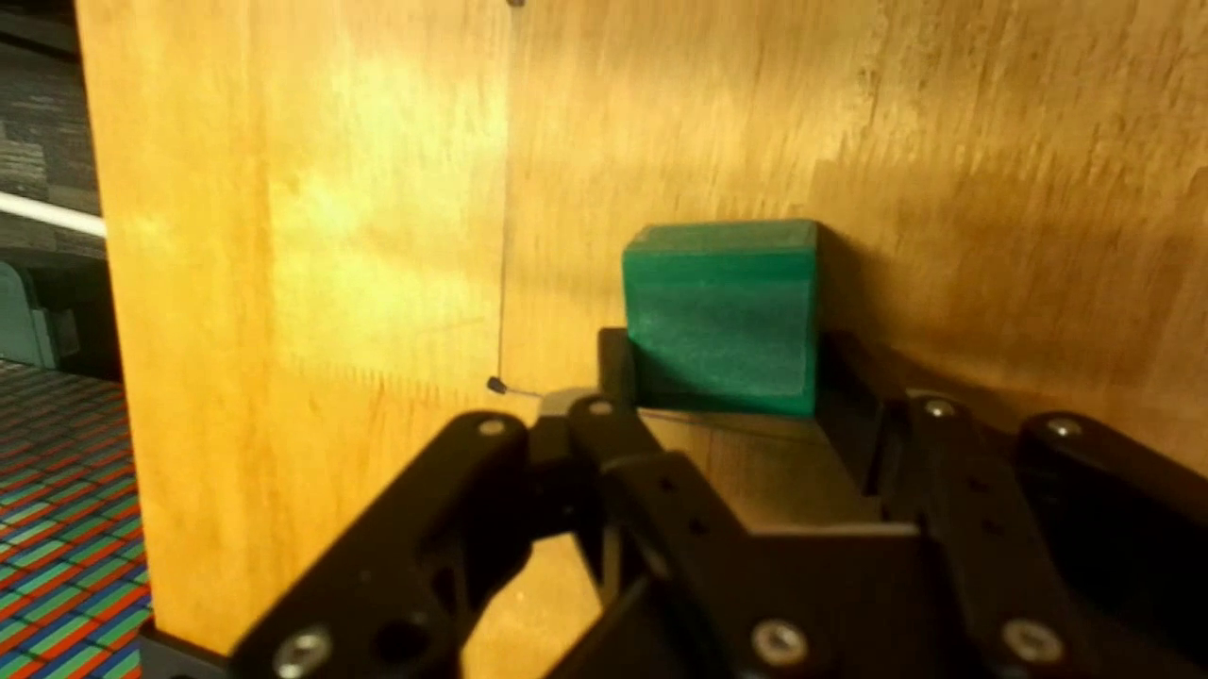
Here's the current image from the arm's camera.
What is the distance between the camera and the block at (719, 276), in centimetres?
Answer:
14.9 cm
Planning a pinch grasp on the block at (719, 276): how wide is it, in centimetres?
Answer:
4.1 cm
